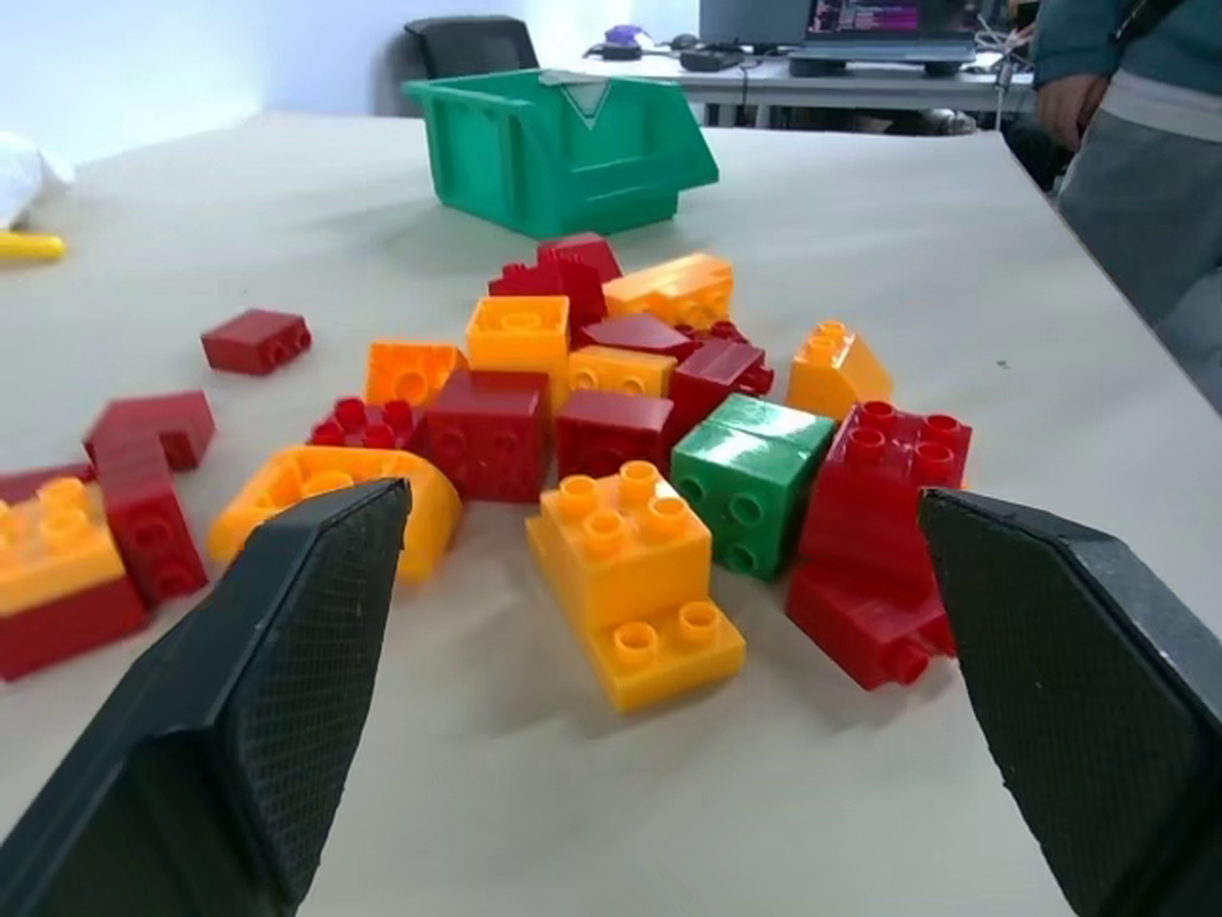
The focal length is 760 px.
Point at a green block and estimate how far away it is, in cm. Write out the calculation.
Location: (751, 478)
Edge pixels: (673, 453), (804, 502)
Size in pixels = sqrt((804 - 673)^2 + (502 - 453)^2) = 140 px
Actual size: about 3.4 cm
Depth = focal length * actual size / size in pixels = 760 * 3.4 / 140 = 18.5 cm
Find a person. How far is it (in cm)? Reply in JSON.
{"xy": [1146, 153], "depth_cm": 90.4}
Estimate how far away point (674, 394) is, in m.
0.223
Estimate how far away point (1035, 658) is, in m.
0.075
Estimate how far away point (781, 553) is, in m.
0.190
